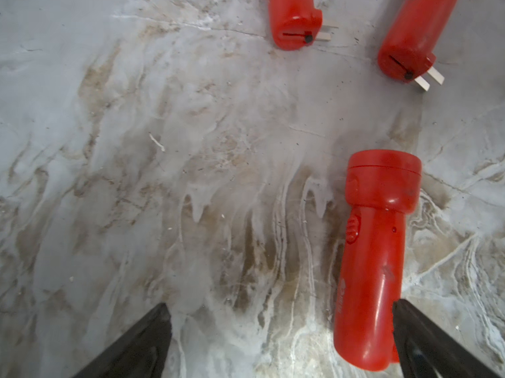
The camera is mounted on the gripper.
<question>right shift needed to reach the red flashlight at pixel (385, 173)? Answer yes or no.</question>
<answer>Yes.</answer>
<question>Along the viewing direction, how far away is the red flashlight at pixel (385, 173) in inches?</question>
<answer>5</answer>
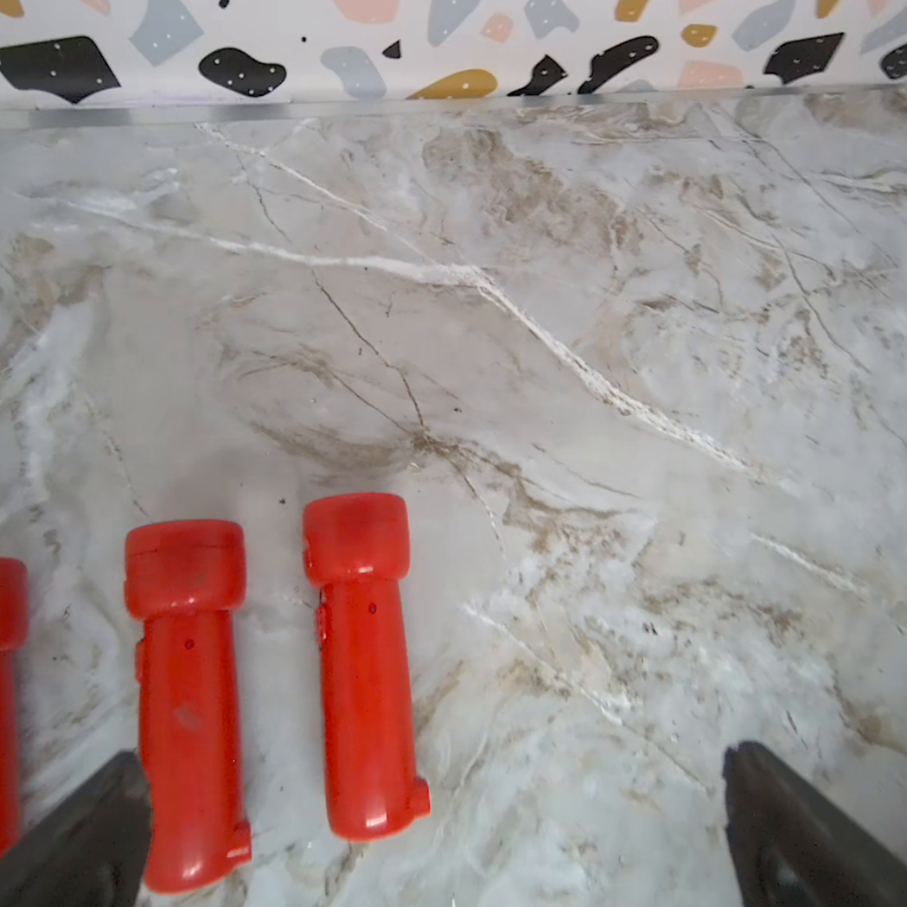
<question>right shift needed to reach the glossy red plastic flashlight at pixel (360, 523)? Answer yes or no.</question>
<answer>No.</answer>
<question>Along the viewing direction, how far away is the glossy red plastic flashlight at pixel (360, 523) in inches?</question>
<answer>9</answer>
